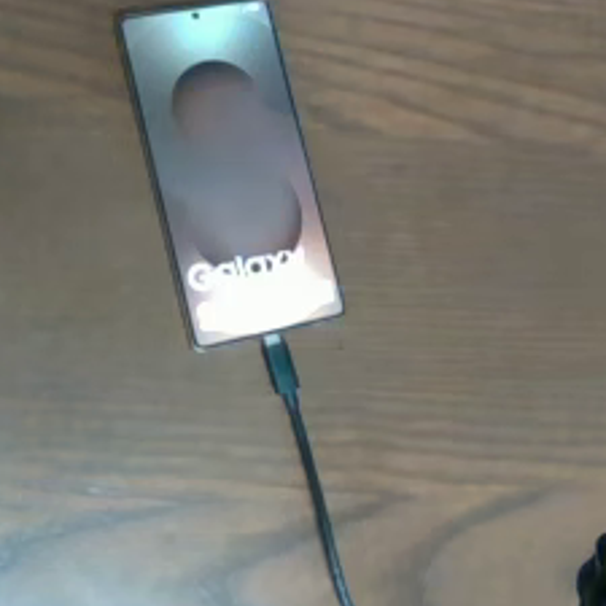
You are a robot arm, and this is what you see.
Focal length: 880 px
In reality, the phone is seventy-six millimetres wide.
In the real world, the longest dimension of the phone is about one hundred sixty-one millimetres.
